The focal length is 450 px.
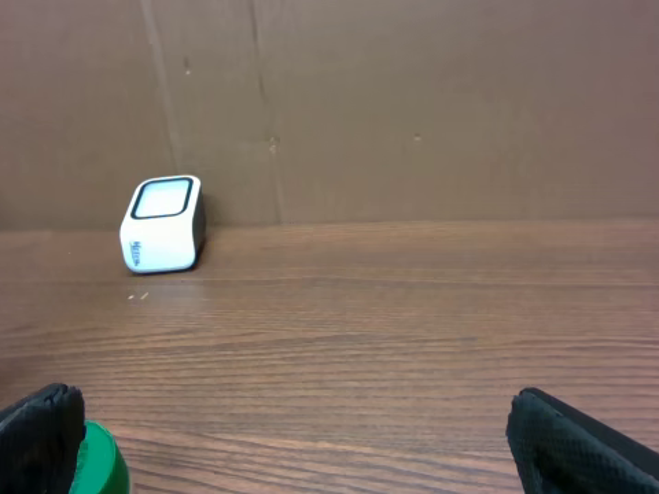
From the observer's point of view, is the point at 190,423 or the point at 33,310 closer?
the point at 190,423

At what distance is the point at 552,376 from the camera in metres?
0.347

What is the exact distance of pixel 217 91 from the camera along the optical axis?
1.902 feet

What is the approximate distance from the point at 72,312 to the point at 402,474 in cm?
38.8

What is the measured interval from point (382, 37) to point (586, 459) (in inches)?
20.99

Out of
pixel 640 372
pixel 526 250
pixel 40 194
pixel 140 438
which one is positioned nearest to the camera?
pixel 140 438

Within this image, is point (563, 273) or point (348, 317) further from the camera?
point (563, 273)

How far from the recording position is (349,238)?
0.591m

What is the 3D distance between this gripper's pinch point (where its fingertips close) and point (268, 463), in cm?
22.8

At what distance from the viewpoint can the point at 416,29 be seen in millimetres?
518

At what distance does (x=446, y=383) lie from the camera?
1.138ft

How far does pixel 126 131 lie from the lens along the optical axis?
623 mm

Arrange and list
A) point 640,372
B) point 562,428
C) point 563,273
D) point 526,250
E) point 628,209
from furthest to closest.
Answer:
point 628,209, point 526,250, point 563,273, point 640,372, point 562,428

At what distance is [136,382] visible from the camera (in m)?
0.367

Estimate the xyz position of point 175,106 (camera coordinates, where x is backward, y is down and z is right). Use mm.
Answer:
(-597, -194, -213)

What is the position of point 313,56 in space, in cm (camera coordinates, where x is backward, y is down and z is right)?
(-54.6, -23.4, -2.0)

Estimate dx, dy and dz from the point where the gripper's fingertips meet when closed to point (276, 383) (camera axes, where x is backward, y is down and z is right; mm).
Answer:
(-264, 76, -36)

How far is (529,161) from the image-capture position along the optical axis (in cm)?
56.7

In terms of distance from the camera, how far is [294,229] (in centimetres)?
62.8

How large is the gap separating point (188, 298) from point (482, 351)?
302 millimetres

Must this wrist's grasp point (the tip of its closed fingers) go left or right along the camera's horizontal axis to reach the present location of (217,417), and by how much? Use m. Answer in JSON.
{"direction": "left", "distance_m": 0.077}

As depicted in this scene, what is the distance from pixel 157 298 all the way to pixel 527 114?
48.3 centimetres

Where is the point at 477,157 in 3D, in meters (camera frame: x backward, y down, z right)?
(-0.574, -0.113, 0.185)

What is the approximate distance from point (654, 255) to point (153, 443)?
524mm

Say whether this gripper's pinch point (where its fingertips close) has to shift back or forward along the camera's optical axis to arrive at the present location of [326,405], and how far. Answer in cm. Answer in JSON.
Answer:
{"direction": "forward", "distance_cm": 24.0}

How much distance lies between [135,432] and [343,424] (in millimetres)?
154

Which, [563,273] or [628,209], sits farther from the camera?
[628,209]
